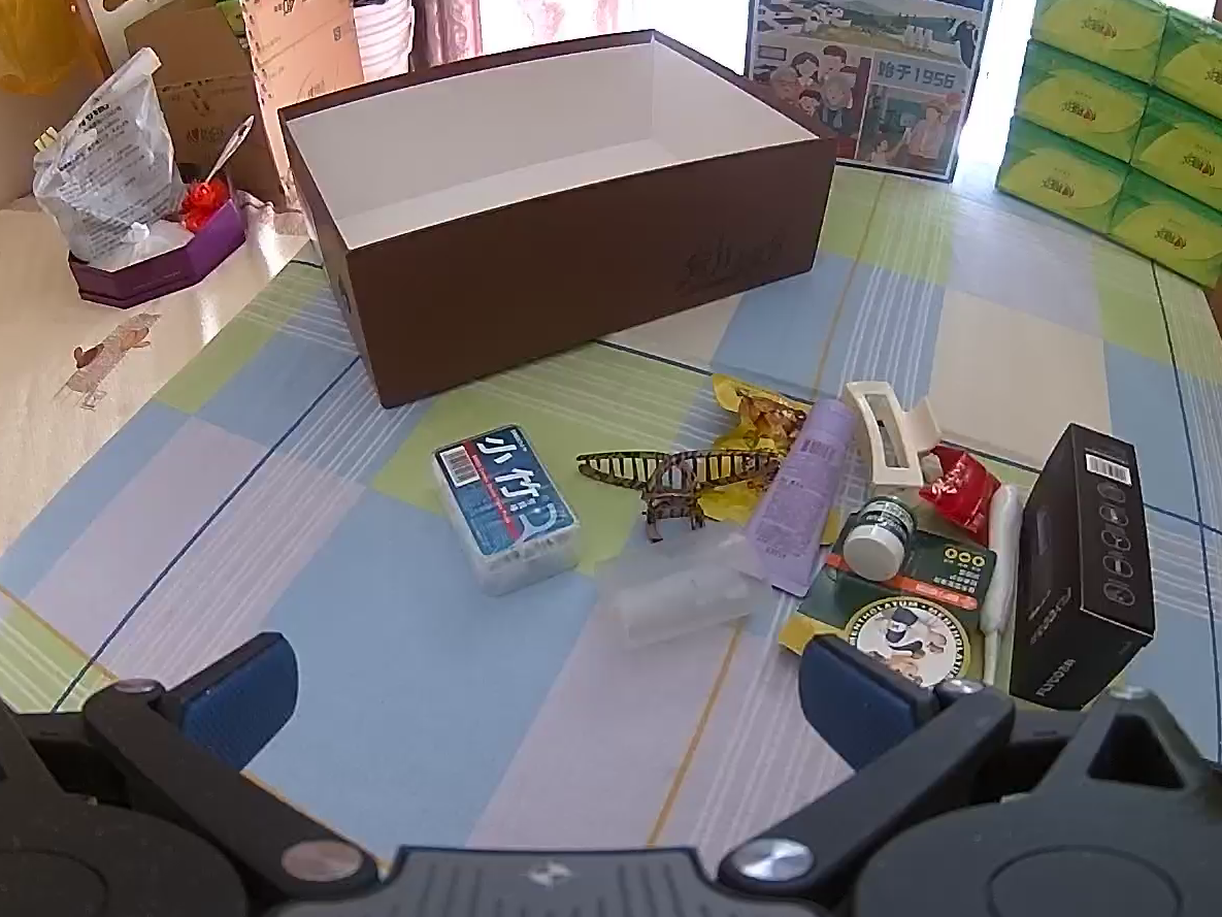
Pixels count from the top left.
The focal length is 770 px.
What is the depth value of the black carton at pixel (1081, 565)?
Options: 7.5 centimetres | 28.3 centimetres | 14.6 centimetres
28.3 centimetres
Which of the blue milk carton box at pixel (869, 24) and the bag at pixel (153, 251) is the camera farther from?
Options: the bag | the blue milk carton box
the bag
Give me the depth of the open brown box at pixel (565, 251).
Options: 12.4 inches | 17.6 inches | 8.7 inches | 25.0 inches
17.6 inches
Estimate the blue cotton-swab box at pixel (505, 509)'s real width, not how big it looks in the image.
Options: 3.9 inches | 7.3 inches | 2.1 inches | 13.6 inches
2.1 inches
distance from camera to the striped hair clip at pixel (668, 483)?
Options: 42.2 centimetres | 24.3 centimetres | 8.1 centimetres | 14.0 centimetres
42.2 centimetres
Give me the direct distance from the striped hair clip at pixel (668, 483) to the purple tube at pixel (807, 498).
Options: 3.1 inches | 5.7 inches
3.1 inches
